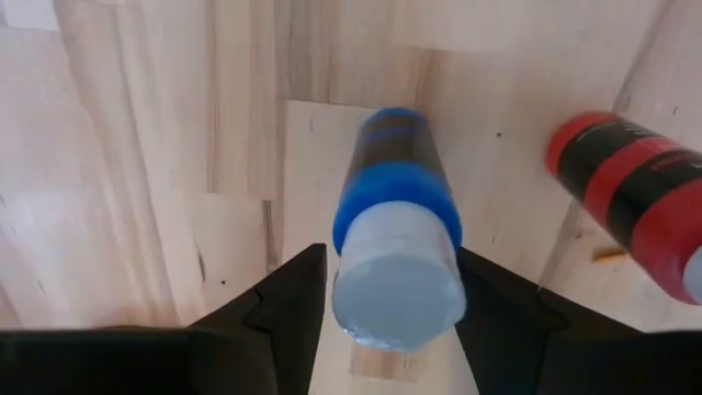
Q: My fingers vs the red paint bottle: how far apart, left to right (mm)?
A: 73 right
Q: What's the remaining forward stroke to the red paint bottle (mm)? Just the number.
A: 6
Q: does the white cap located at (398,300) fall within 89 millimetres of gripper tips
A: yes
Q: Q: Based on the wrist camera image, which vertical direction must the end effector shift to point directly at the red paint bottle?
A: up
